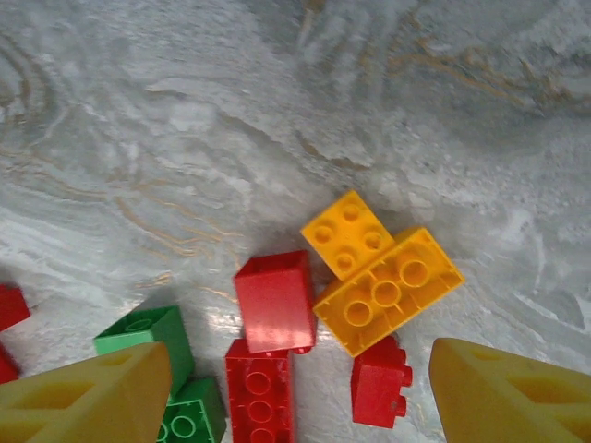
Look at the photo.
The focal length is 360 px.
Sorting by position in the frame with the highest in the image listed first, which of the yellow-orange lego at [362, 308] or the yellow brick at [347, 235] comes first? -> the yellow brick
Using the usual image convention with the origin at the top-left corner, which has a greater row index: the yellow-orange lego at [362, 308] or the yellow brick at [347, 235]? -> the yellow-orange lego
